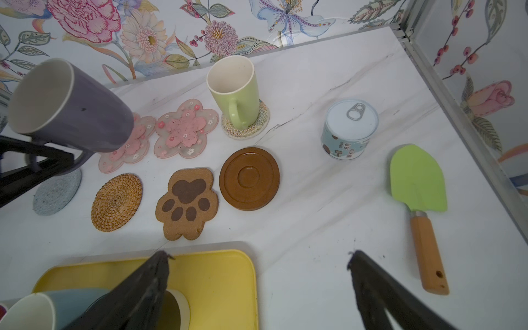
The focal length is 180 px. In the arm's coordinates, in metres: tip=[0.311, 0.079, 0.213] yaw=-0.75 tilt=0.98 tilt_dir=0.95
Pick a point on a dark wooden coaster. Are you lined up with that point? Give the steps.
Dark wooden coaster: at (250, 175)
Spot straight below the gripper: (282, 262)
Error right in the image ~ -0.047 m
Error up in the image ~ 0.128 m
Image right, in the arm's axes = (cos(yaw), sin(yaw)) = (cos(-0.75), sin(-0.75)) = (0.732, -0.682)
Image up, in the arm's axes = (-sin(yaw), cos(yaw)) = (0.682, 0.732)
Move = error right * image right + error up * image up = -0.047 * (0.732, -0.682) + 0.128 * (0.682, 0.732) = (0.053, 0.126) m
Goal = tip + move = (0.311, 0.079) + (0.053, 0.126) = (0.364, 0.205) m
Distance to move = sqrt(0.053**2 + 0.126**2) = 0.137 m
Lined up (within 0.02 m)? 0.137 >= 0.02, so no
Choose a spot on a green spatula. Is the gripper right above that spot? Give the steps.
Green spatula: at (417, 176)
Spot straight below the gripper: (282, 262)
Error right in the image ~ 0.211 m
Error up in the image ~ 0.105 m
Image right, in the arm's axes = (cos(yaw), sin(yaw)) = (cos(-0.75), sin(-0.75)) = (0.732, -0.682)
Image up, in the arm's axes = (-sin(yaw), cos(yaw)) = (0.682, 0.732)
Move = error right * image right + error up * image up = 0.211 * (0.732, -0.682) + 0.105 * (0.682, 0.732) = (0.226, -0.067) m
Goal = tip + move = (0.311, 0.079) + (0.226, -0.067) = (0.537, 0.012) m
Distance to move = sqrt(0.226**2 + (-0.067)**2) = 0.236 m
Lined up (within 0.02 m)? 0.236 >= 0.02, so no
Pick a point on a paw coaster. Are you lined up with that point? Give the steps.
Paw coaster: at (187, 206)
Spot straight below the gripper: (282, 262)
Error right in the image ~ -0.160 m
Error up in the image ~ 0.082 m
Image right, in the arm's axes = (cos(yaw), sin(yaw)) = (cos(-0.75), sin(-0.75)) = (0.732, -0.682)
Image up, in the arm's axes = (-sin(yaw), cos(yaw)) = (0.682, 0.732)
Move = error right * image right + error up * image up = -0.160 * (0.732, -0.682) + 0.082 * (0.682, 0.732) = (-0.061, 0.169) m
Goal = tip + move = (0.311, 0.079) + (-0.061, 0.169) = (0.250, 0.248) m
Distance to move = sqrt((-0.061)**2 + 0.169**2) = 0.180 m
Lined up (within 0.02 m)? 0.180 >= 0.02, so no
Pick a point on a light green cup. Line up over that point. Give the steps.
Light green cup: at (231, 78)
Spot straight below the gripper: (282, 262)
Error right in the image ~ -0.066 m
Error up in the image ~ 0.279 m
Image right, in the arm's axes = (cos(yaw), sin(yaw)) = (cos(-0.75), sin(-0.75)) = (0.732, -0.682)
Image up, in the arm's axes = (-sin(yaw), cos(yaw)) = (0.682, 0.732)
Move = error right * image right + error up * image up = -0.066 * (0.732, -0.682) + 0.279 * (0.682, 0.732) = (0.142, 0.249) m
Goal = tip + move = (0.311, 0.079) + (0.142, 0.249) = (0.453, 0.328) m
Distance to move = sqrt(0.142**2 + 0.249**2) = 0.287 m
Lined up before the move (within 0.02 m)? 0.287 >= 0.02, so no
